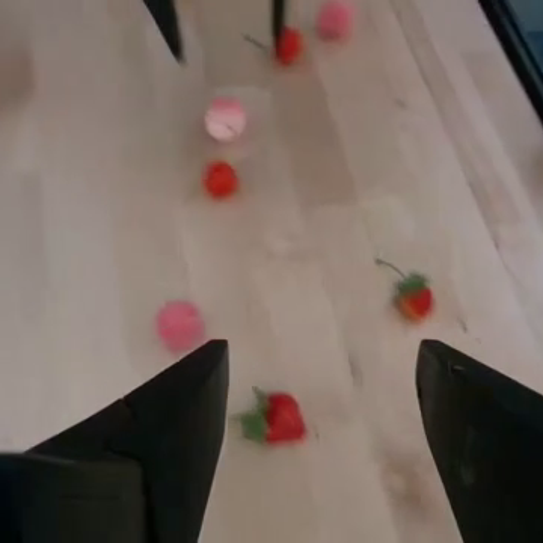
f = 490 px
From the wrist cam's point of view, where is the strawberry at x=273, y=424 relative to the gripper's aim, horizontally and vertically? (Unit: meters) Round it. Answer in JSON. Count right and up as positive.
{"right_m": -0.01, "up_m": -0.13}
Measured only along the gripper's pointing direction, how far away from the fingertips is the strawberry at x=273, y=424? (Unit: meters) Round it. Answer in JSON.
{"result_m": 0.15}
